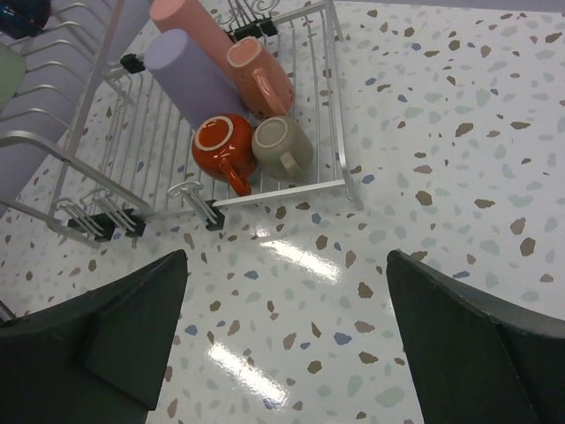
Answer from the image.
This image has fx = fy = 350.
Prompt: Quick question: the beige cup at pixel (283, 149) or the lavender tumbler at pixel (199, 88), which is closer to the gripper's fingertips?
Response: beige cup

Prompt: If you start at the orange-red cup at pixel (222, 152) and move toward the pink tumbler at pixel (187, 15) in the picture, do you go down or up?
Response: up

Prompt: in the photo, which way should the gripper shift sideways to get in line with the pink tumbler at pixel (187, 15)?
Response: left

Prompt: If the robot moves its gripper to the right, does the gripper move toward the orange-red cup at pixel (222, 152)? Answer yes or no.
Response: no

